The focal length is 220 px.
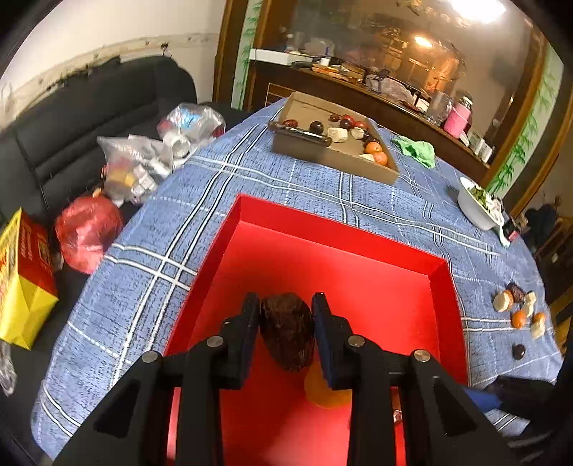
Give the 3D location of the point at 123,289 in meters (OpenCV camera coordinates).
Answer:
(-0.124, 0.037, 0.131)

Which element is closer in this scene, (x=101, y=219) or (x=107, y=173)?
(x=101, y=219)

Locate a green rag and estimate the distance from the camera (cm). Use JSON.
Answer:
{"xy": [417, 150], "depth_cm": 46.9}

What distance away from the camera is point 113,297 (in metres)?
0.125

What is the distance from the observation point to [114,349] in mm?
102

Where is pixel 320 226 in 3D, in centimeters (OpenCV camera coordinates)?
(3.2, -1.4, 20.1)

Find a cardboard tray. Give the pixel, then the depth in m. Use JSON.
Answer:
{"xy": [333, 159], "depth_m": 0.299}

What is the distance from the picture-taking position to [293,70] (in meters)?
0.753

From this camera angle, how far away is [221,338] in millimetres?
78

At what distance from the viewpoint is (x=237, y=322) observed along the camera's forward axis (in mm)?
91

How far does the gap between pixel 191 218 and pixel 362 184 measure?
23.6cm

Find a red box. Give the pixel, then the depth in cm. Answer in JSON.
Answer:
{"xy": [322, 236], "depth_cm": 20.9}

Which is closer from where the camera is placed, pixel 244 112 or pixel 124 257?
pixel 124 257

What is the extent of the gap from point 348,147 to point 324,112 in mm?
181

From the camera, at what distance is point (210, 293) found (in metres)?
0.160

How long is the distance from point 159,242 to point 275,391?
14.9 centimetres

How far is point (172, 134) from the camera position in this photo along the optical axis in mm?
683

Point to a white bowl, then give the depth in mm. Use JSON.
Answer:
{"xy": [473, 209], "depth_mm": 335}

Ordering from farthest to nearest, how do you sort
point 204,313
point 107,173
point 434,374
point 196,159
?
point 107,173 > point 196,159 > point 204,313 > point 434,374

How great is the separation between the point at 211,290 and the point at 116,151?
67.5cm

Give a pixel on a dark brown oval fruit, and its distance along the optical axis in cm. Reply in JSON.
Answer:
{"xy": [288, 332], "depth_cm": 10.3}

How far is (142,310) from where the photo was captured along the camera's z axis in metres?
0.128

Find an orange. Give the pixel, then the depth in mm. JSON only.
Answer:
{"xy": [324, 393], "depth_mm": 108}
